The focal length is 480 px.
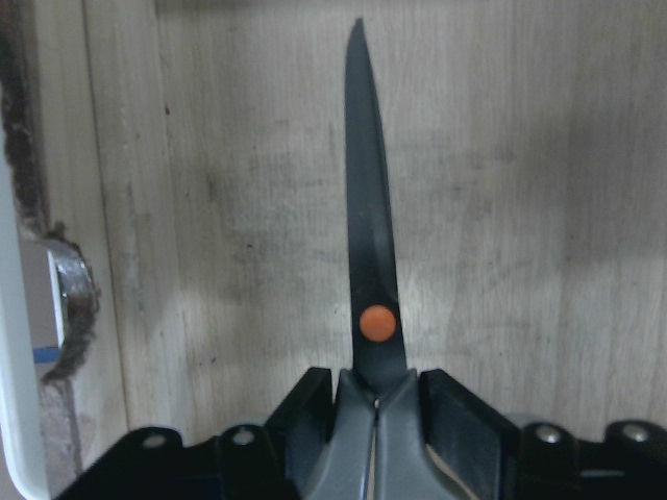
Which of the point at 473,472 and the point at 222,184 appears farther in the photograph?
the point at 222,184

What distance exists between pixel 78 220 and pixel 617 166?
0.199 meters

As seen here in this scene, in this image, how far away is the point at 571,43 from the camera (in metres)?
0.188

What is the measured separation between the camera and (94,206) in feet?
0.487

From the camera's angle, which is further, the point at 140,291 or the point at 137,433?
the point at 140,291

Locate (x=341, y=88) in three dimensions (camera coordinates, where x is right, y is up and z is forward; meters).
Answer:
(0.001, 0.064, 0.190)

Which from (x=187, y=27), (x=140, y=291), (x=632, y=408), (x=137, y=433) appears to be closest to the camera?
(x=137, y=433)

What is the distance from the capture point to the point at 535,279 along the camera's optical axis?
0.661 ft

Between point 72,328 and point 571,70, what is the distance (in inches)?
7.90

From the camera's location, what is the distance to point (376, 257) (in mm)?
136

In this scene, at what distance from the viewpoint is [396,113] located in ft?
0.626

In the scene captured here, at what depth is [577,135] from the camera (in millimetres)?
193

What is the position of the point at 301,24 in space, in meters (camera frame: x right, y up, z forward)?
(-0.014, 0.088, 0.188)

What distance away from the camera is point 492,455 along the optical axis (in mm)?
101

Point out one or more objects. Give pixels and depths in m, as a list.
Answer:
- scissors (374, 260): 0.136 m

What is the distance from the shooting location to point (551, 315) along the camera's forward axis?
0.204 m

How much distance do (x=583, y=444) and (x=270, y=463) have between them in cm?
6.5

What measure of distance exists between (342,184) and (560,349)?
0.116 m
